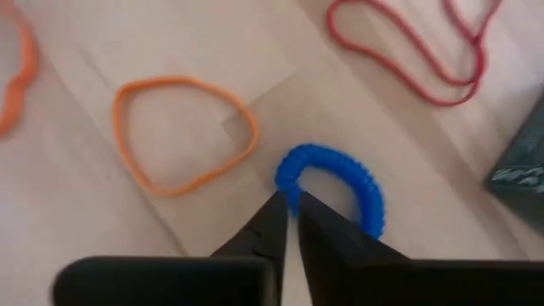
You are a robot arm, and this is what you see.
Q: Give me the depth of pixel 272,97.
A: 13.3 cm
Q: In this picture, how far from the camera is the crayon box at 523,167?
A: 12.9 cm
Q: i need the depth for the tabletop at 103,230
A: 12.2 cm
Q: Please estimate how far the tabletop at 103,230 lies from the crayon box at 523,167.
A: 19.6 cm
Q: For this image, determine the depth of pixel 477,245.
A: 14.1 cm
